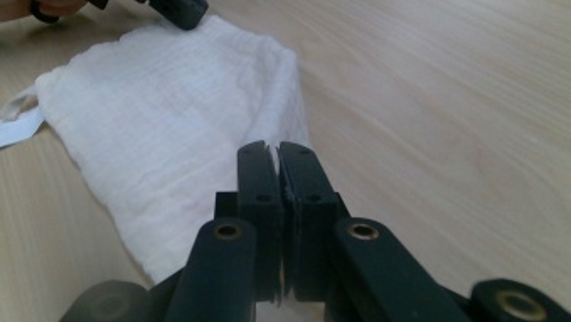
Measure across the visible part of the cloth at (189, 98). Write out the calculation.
True span ≈ 15.4 cm
Opposite edges: (90, 188), (259, 36)
Span in the image = sqrt((259 - 90)^2 + (188 - 36)^2) = 227 px
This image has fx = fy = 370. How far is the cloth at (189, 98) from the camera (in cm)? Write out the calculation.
Depth = focal length * true span / span in the image = 370 * 15.4 / 227 = 25.1 cm
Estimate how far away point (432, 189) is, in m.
0.179
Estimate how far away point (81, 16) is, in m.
0.342
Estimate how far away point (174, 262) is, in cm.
17.4
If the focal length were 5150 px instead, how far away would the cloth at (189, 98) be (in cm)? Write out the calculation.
Depth = focal length * true span / span in the image = 5150 * 15.4 / 227 = 349.4 cm
